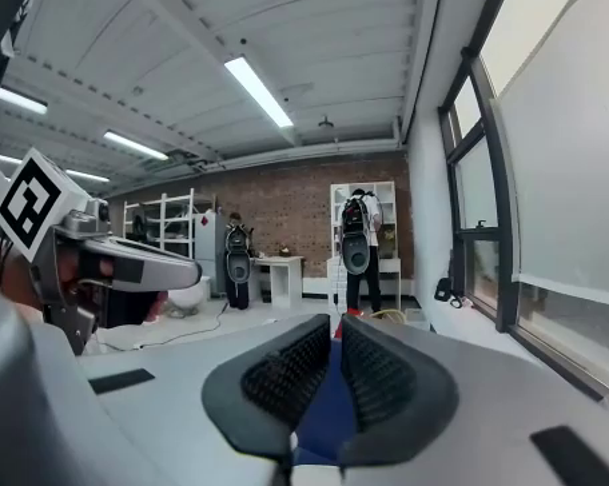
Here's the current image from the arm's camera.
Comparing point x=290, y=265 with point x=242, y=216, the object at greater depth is point x=242, y=216.
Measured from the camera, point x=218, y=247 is 3.9 m away.
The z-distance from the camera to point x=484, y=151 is 1.2 m.
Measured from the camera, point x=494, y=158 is 1.0 m away.
